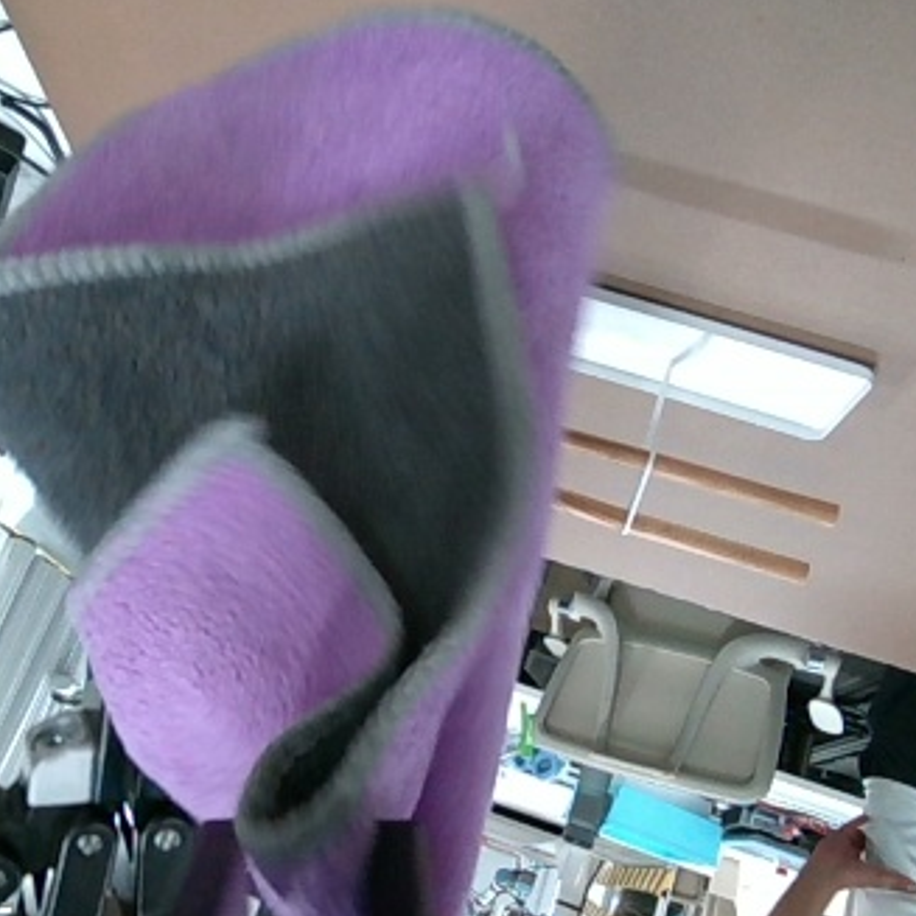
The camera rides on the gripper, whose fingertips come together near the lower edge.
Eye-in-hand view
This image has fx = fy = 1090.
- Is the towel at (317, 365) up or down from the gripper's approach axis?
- up
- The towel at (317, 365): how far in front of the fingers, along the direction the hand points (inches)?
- 0.6 in
